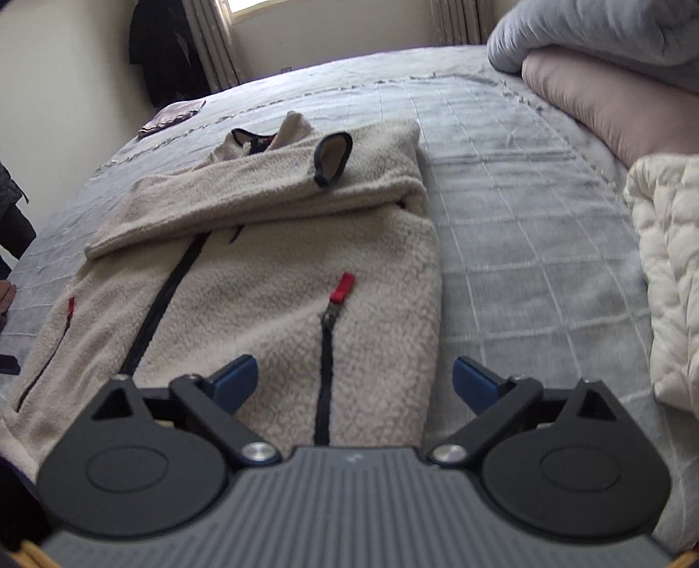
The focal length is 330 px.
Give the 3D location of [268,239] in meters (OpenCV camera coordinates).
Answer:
(-0.087, -0.044, 0.323)

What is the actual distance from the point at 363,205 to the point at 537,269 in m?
0.174

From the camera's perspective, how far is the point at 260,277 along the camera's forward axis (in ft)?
0.940

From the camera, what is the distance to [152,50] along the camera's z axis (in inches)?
59.79

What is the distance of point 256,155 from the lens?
1.380 feet

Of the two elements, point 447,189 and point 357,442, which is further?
point 447,189

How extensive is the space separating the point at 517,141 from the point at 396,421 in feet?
1.462

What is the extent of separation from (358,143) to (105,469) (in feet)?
1.397

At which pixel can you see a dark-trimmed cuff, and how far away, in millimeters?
(332, 160), 349 millimeters

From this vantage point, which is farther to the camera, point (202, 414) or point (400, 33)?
point (400, 33)

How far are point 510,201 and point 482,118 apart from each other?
0.268 meters

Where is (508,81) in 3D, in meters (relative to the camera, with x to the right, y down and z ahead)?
(0.405, -0.525, 0.655)

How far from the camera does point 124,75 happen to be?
59.60 inches

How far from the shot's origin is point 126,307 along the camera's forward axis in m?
0.297

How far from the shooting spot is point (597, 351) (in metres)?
0.186

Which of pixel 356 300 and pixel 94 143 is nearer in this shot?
pixel 356 300

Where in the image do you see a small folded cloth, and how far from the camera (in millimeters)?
(171, 118), 1087 millimeters

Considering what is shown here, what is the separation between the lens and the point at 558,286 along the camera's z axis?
23.3 cm

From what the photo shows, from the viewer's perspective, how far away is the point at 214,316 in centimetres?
26.7
